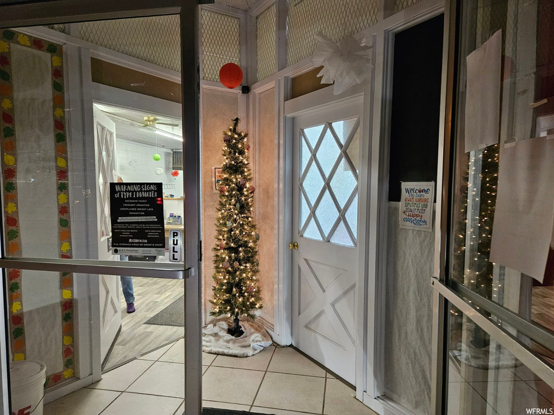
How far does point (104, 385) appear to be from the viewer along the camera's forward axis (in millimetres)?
1562

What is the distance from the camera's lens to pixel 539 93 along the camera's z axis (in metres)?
0.73

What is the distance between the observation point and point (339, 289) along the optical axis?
8.13 ft

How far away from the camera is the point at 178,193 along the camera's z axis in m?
1.39

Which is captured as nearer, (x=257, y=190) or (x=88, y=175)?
(x=88, y=175)

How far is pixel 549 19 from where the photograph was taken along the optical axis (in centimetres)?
71

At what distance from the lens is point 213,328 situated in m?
3.18

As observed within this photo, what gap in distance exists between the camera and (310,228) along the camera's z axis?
2.78 metres

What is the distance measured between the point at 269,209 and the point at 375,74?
159 cm

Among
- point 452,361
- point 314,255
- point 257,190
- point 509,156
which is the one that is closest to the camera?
point 509,156

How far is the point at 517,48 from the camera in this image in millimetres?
827

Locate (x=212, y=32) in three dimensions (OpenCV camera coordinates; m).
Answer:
(-0.65, -1.77, 3.18)

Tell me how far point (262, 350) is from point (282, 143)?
1.91 metres

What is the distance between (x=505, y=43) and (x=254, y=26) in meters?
2.89

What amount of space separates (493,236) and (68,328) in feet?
6.14

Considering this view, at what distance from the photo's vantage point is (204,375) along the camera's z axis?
8.21 ft

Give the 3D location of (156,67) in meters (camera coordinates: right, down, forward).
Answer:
(-0.54, -0.63, 1.43)

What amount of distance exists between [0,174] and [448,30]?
206 centimetres

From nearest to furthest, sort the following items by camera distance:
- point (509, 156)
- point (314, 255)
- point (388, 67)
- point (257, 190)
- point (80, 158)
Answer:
1. point (509, 156)
2. point (80, 158)
3. point (388, 67)
4. point (314, 255)
5. point (257, 190)

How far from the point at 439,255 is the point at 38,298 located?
1877 mm

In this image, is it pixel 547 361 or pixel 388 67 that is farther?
pixel 388 67

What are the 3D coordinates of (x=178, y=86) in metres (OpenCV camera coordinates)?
(-0.43, -0.53, 1.37)

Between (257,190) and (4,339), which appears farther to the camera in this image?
(257,190)
